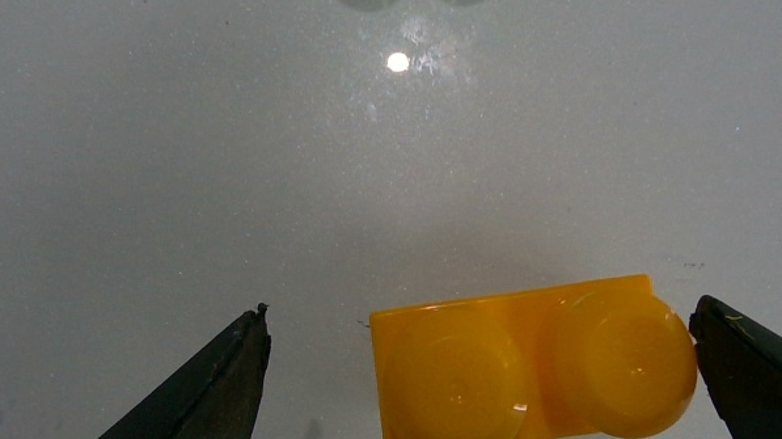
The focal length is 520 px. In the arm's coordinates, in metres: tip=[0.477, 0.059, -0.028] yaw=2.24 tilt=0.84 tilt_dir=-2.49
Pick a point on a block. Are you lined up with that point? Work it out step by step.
Block: pixel (531, 368)
Spot straight below the gripper: (465, 302)
Offset right in the image ~ 0.013 m
Offset up in the image ~ -0.012 m
Image right, in the arm's axes = (cos(yaw), sin(yaw)) = (cos(2.24), sin(2.24)) = (-0.620, 0.784)
Image up, in the arm's axes = (-sin(yaw), cos(yaw)) = (-0.784, -0.620)
Move = offset right * image right + offset up * image up = 0.013 * (-0.620, 0.784) + (-0.012) * (-0.784, -0.620) = (0.001, 0.018) m
New position = tip + move = (0.477, 0.059) + (0.001, 0.018) = (0.478, 0.077) m
Distance to move = sqrt(0.001**2 + 0.018**2) = 0.018 m
Lined up (within 0.02 m)? 0.018 < 0.02, so yes
